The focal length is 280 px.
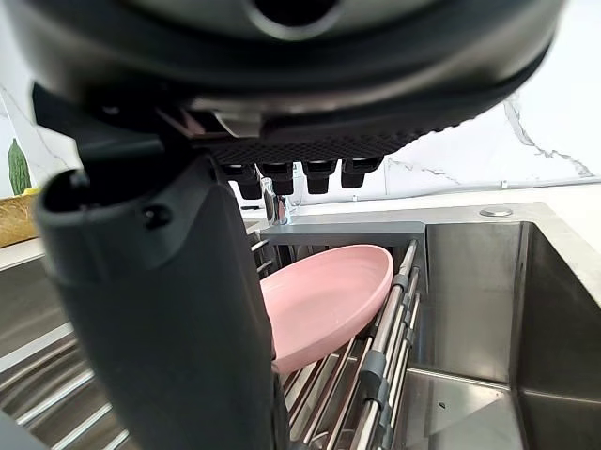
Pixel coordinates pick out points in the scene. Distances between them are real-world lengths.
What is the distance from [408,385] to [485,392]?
83mm

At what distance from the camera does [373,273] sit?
0.24 metres

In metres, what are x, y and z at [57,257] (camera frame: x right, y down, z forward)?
(-0.039, 0.004, 0.045)

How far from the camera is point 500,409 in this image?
0.30 metres

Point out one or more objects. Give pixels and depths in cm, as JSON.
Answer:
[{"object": "pink dish", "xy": [329, 299], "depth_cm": 25.5}]

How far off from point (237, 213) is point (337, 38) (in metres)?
0.04

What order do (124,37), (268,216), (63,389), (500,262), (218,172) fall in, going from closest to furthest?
1. (124,37)
2. (218,172)
3. (63,389)
4. (500,262)
5. (268,216)

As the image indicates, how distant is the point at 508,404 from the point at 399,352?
20.6 cm

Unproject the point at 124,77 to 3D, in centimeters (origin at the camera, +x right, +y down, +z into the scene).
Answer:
(-2.7, -2.3, 4.3)

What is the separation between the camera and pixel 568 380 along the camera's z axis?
0.19 meters

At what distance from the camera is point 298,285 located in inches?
11.99

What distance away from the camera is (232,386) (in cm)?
6.2

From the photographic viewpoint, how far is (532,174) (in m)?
0.37

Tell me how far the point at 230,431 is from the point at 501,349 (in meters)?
0.34

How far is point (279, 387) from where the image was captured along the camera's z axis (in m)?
0.08

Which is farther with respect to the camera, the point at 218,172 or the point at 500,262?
the point at 500,262

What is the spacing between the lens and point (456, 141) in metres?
0.39

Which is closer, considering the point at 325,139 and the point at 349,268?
the point at 325,139
